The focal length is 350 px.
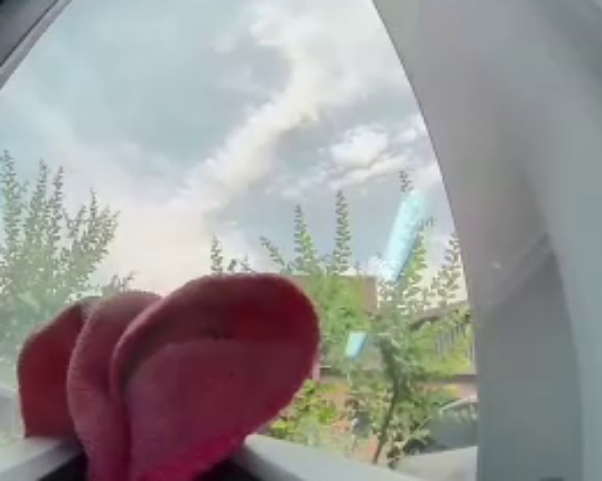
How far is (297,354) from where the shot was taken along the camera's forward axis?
8.1 cm

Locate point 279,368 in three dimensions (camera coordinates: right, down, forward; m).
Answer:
(-0.004, 0.030, 0.080)

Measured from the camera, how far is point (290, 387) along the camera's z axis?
0.078 m

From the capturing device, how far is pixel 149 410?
7.6cm

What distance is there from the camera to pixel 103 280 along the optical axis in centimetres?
260.4

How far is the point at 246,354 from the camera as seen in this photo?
3.26 inches

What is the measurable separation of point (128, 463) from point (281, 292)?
0.190 ft

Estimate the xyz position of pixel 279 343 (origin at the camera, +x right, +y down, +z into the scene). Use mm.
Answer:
(-4, 25, 84)

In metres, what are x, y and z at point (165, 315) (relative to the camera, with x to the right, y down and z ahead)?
(-0.035, 0.021, 0.088)

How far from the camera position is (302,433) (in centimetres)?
202.8

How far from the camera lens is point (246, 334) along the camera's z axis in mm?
88

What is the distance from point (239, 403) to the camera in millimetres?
77

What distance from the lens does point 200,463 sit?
70 millimetres
